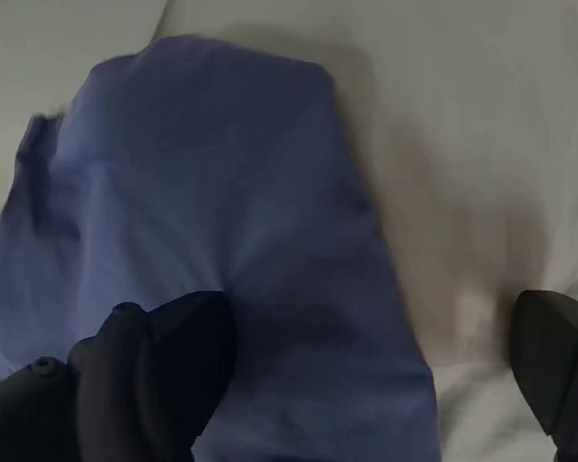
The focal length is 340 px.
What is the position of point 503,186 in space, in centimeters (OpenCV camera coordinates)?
(6.1, -1.1, 8.4)

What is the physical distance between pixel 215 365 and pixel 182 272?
35mm

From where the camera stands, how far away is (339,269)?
0.332 feet

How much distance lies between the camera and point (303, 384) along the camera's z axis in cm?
10.4

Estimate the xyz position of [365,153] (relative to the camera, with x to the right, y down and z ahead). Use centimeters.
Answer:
(2.3, -2.3, 9.7)

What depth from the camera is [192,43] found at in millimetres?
116

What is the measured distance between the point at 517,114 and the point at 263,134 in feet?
0.269

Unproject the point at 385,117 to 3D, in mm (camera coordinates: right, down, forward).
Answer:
(29, -34, 95)

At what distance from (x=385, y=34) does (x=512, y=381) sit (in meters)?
0.121

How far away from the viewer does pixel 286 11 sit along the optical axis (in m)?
0.106

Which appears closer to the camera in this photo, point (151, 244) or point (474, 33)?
point (474, 33)

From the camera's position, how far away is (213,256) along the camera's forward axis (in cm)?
11.5

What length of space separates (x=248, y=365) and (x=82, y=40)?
0.575 feet

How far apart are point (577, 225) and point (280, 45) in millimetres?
116

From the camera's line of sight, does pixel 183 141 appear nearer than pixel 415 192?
No

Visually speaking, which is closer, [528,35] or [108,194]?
[528,35]

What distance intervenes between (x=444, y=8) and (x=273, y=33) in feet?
0.204

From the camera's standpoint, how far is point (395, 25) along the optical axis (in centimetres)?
9.3

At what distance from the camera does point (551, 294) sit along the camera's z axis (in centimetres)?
7.7

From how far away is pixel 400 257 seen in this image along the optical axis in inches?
3.70

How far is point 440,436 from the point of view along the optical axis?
0.091 metres
